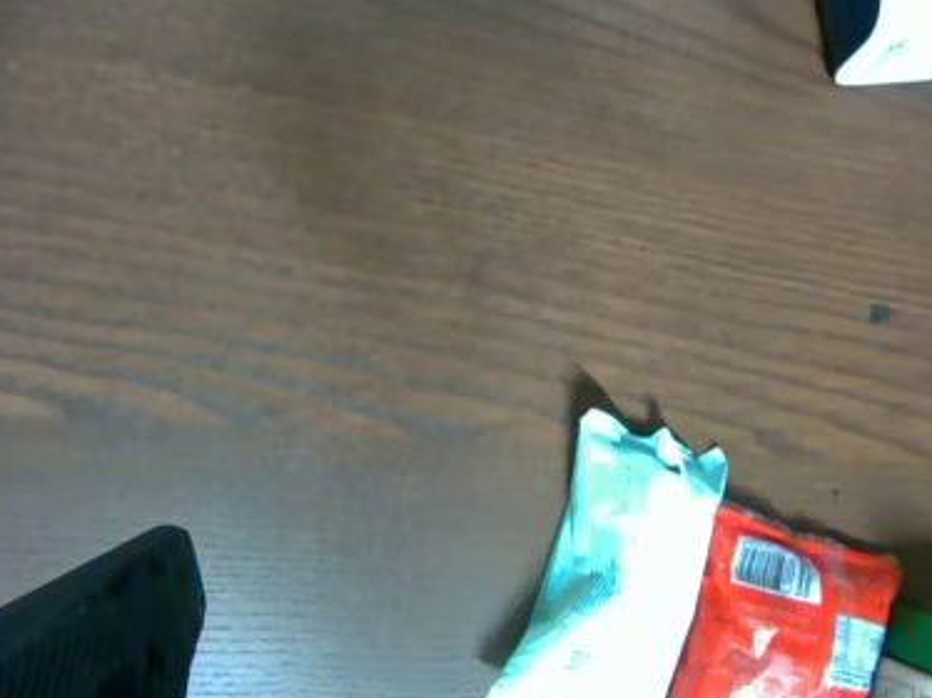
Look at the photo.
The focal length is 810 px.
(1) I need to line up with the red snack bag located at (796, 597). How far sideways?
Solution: Roughly 3.9 inches to the right for the red snack bag located at (796, 597).
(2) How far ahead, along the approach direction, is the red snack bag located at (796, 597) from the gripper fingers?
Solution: Roughly 7.6 inches ahead of the tips.
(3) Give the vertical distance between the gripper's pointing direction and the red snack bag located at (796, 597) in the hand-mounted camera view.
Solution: Target offset 8.4 inches down.
